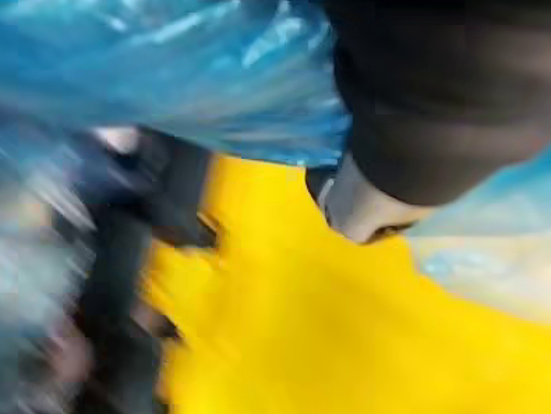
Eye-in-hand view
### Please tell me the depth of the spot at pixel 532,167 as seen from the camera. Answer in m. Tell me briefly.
The spot at pixel 532,167 lies at roughly 0.095 m from the camera.

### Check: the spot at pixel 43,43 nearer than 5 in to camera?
Yes.

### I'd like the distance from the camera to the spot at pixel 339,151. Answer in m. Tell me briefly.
In camera coordinates, the spot at pixel 339,151 has a depth of 0.098 m.

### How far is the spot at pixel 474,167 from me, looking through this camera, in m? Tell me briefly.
The range from the camera to the spot at pixel 474,167 is 0.068 m.

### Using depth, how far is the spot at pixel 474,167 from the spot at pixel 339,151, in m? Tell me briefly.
The distance from the spot at pixel 474,167 to the spot at pixel 339,151 is 0.036 m.

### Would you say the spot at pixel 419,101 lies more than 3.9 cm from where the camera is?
Yes.

